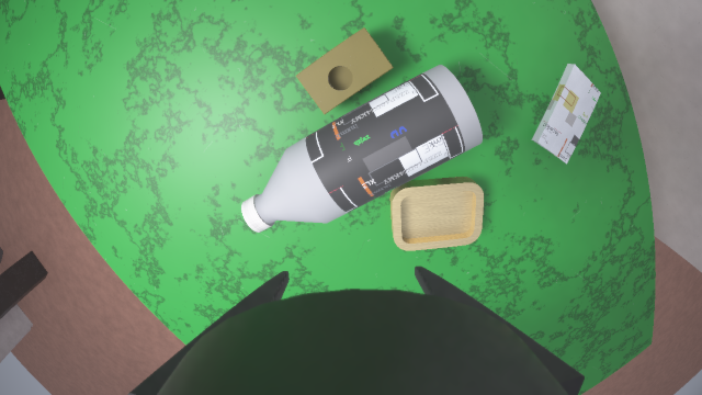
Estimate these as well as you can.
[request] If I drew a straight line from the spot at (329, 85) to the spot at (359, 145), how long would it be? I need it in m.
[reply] Approx. 0.054 metres
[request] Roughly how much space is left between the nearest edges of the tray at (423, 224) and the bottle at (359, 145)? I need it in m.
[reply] Approx. 0.015 metres
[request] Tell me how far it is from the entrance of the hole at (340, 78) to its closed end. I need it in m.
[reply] Approx. 0.010 metres
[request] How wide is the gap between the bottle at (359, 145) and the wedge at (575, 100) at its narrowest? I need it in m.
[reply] Approx. 0.073 metres
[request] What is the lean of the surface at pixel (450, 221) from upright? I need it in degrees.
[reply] Approx. 90 deg
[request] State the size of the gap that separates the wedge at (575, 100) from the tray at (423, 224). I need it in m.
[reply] Approx. 0.071 metres
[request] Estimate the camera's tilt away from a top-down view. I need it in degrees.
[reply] Approx. 21 deg
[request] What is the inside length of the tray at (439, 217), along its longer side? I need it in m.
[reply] Approx. 0.069 metres
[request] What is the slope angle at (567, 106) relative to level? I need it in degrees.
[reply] Approx. 13 deg
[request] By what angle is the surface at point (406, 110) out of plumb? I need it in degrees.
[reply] Approx. 55 deg
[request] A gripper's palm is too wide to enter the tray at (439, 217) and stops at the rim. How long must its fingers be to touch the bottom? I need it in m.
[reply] Approx. 0.010 metres
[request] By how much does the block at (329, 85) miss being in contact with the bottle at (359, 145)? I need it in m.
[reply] Approx. 0.008 metres
